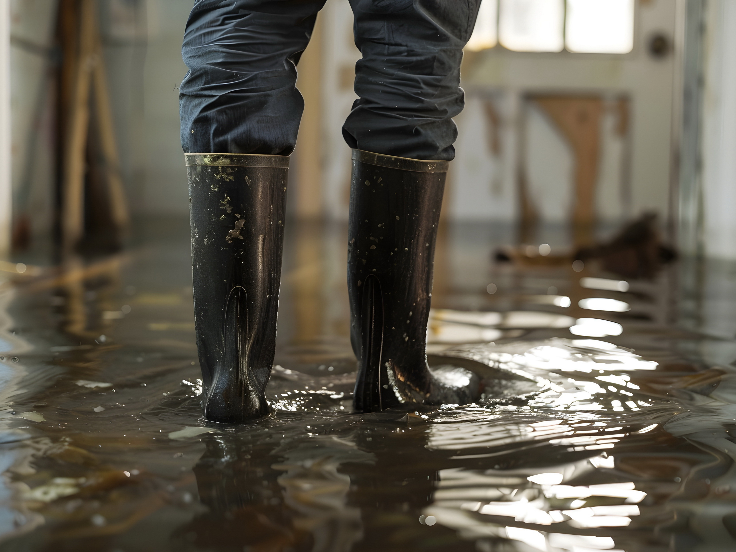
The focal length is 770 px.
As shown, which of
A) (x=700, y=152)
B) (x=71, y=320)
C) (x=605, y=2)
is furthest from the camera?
(x=605, y=2)

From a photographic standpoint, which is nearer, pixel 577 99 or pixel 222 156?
pixel 222 156

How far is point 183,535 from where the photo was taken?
51cm

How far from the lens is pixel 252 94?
29.7 inches

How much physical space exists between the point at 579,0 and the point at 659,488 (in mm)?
4371

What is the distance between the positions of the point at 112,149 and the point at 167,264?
1.24 meters

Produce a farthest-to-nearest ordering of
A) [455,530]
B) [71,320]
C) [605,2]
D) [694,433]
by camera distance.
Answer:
[605,2]
[71,320]
[694,433]
[455,530]

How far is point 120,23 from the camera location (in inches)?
151

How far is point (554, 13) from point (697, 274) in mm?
2783

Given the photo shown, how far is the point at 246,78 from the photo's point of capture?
752mm

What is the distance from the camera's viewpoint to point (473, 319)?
144cm

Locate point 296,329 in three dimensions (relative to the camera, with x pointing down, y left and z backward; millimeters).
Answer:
(92, 125, -1342)

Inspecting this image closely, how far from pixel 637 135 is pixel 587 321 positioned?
3.47 metres

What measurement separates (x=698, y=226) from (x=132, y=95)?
8.99ft

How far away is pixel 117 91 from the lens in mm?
3537

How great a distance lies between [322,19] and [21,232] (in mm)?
2675

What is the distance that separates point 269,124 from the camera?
0.76 meters

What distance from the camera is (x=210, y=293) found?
0.77 metres

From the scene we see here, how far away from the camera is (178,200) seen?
428 cm

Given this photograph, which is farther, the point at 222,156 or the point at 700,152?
the point at 700,152

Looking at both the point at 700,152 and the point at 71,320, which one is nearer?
the point at 71,320

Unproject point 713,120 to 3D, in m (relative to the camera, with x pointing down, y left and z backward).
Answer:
(-0.50, -1.11, -2.47)

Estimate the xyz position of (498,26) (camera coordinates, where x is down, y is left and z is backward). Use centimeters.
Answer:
(-145, -76, -449)
